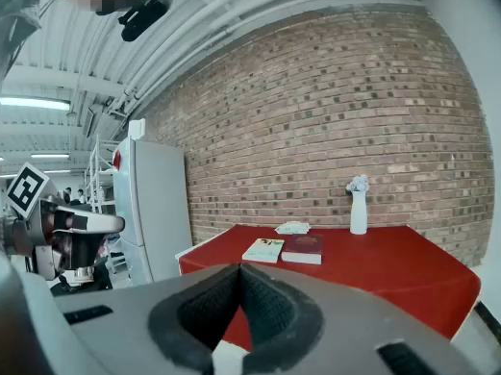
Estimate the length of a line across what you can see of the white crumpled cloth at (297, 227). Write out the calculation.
Physical size ≈ 19.4 cm
Edges: (277, 227), (310, 227)
Size in the image = 310 − 277 = 33 px
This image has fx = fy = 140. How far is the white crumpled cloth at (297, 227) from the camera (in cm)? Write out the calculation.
Distance = focal length × physical size ÷ size in the image = 140 × 19.4 ÷ 33 = 82.3 cm
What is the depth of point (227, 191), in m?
1.216
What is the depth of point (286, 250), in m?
0.548
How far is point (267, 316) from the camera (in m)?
0.074
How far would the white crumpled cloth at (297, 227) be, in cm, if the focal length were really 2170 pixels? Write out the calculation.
Distance = focal length × physical size ÷ size in the image = 2170 × 19.4 ÷ 33 = 1275.7 cm
